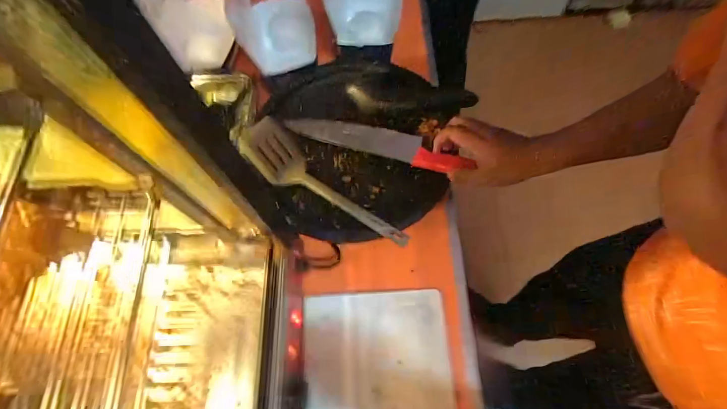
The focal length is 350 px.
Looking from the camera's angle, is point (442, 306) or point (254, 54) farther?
point (254, 54)

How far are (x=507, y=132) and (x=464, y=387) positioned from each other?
363 mm

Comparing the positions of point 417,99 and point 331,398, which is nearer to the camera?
point 331,398

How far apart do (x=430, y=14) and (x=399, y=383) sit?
1.934 feet

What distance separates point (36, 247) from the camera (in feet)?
0.805

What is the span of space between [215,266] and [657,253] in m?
0.507

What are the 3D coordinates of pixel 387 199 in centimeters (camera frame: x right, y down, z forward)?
(3.8, -0.8, 56.1)

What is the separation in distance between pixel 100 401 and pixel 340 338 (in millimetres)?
287

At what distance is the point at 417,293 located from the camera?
545 mm

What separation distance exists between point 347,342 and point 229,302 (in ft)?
0.579

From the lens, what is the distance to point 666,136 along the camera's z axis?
1.383 ft

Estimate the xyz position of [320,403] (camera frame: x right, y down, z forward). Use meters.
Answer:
(-0.056, 0.257, 0.453)

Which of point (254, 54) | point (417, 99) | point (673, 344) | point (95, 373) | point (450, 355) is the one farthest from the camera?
point (254, 54)

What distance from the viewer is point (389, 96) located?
629 mm

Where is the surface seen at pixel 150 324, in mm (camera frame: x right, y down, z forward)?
(-261, 147, 430)

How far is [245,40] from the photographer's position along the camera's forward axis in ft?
2.424

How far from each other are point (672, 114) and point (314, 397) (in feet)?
1.821

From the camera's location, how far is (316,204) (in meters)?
0.597

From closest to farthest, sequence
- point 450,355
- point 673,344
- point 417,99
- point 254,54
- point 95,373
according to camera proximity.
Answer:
1. point 673,344
2. point 95,373
3. point 450,355
4. point 417,99
5. point 254,54

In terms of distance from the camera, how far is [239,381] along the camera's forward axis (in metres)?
0.421

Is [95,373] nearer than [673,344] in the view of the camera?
No

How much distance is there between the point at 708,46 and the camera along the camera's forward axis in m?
0.378

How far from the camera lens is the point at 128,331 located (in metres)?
0.437
